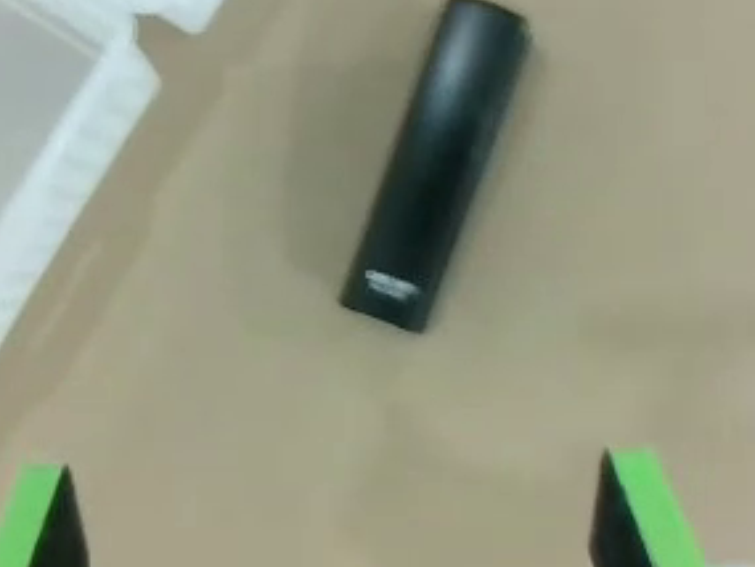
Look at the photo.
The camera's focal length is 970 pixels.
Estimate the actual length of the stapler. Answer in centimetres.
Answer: 11.0
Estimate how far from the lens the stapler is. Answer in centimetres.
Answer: 30.5
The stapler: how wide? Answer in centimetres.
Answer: 3.0
